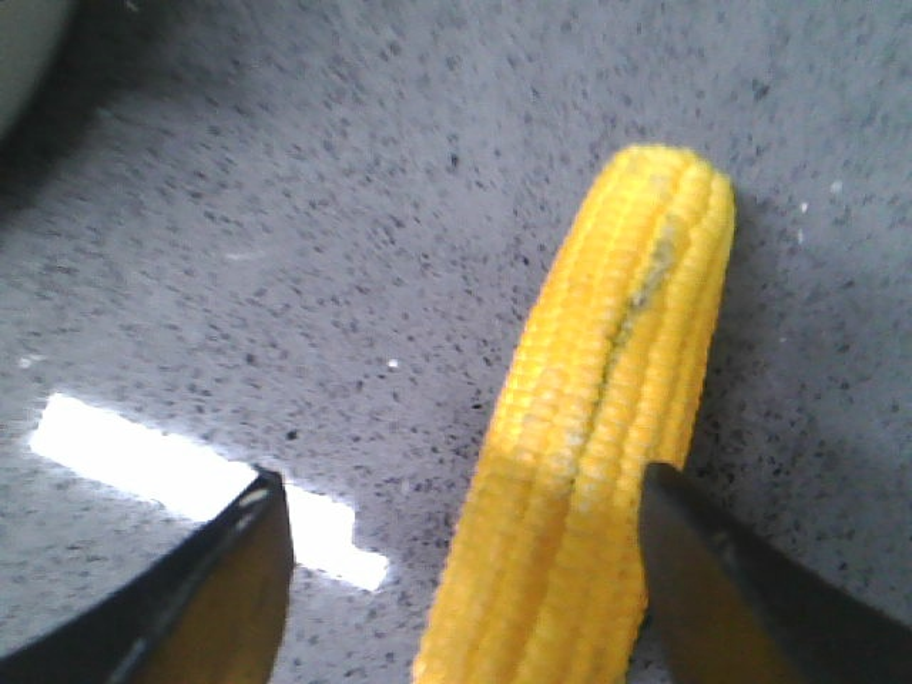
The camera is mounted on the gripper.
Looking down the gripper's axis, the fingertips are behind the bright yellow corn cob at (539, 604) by 23 mm.
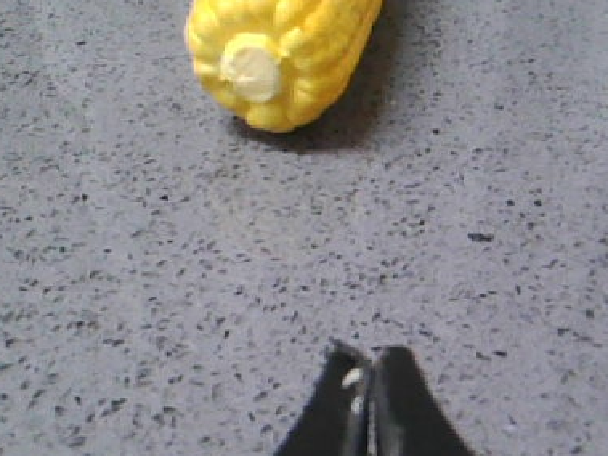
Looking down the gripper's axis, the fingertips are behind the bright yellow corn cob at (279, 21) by 112 mm.
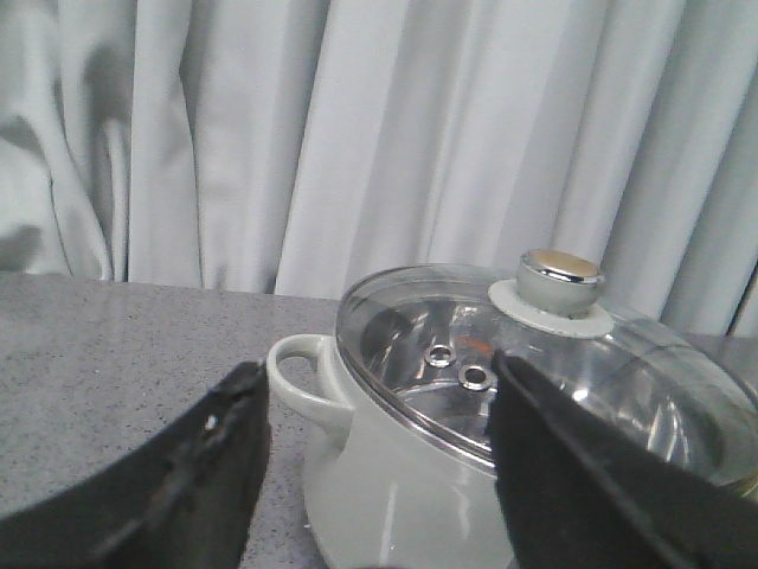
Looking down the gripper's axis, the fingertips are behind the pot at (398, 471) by 119 mm.
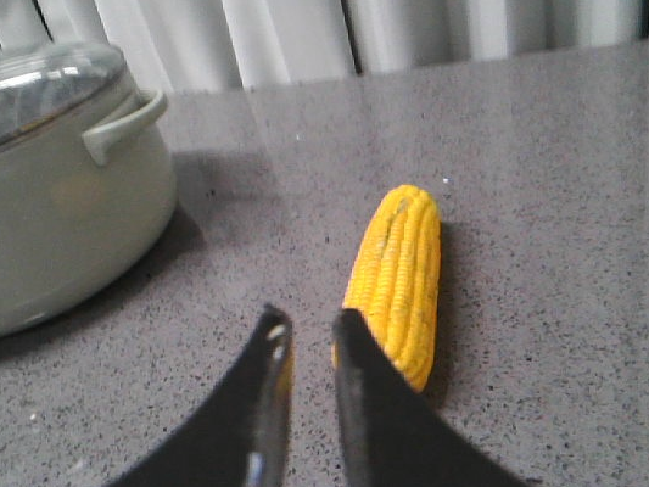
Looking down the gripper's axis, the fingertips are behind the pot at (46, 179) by 250 mm.
